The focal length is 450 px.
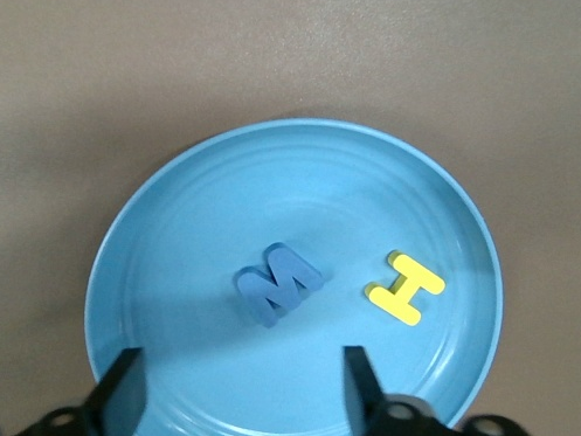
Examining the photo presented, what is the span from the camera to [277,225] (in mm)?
224

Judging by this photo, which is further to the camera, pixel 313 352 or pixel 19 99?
pixel 313 352

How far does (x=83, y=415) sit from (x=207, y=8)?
168 mm

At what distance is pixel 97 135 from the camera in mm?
207

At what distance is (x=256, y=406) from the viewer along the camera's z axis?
24.8 centimetres

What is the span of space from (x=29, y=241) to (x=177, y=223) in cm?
7.4

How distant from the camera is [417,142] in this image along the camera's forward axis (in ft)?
0.737

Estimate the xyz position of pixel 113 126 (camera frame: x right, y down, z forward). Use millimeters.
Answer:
(-83, -43, 207)

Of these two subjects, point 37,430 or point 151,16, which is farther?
point 151,16

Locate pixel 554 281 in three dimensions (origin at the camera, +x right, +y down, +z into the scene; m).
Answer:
(0.144, 0.034, 0.253)

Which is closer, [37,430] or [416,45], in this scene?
[37,430]

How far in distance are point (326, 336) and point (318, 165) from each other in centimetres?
9.2

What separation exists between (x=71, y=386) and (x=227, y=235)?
11.9cm

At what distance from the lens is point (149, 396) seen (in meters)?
0.230

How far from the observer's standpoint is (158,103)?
0.206 m

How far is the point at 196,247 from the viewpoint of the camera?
22.1cm

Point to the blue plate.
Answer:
(248,195)

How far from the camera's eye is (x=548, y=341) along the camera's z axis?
0.863 feet
